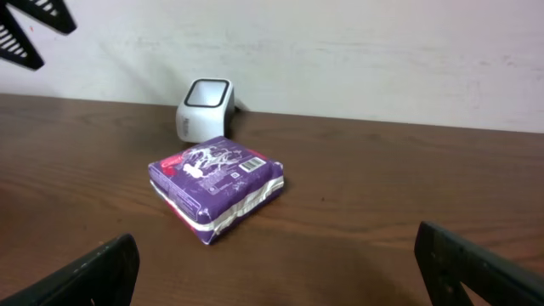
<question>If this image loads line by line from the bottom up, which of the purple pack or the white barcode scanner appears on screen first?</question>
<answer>the purple pack</answer>
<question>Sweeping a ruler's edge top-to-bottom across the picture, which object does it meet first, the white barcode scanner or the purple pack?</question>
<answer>the white barcode scanner</answer>
